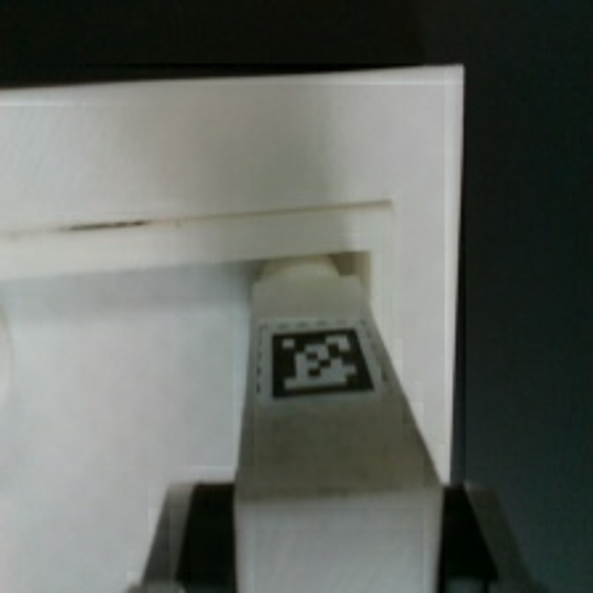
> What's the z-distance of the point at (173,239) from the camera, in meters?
I'd say 0.115 m.
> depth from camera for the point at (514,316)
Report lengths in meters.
0.159 m.
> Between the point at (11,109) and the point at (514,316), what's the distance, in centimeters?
My estimate is 16.6 cm.
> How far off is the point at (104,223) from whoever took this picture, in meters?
0.113 m, roughly.
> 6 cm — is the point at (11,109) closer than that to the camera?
nope
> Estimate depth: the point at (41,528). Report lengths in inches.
Depth: 6.1 in.
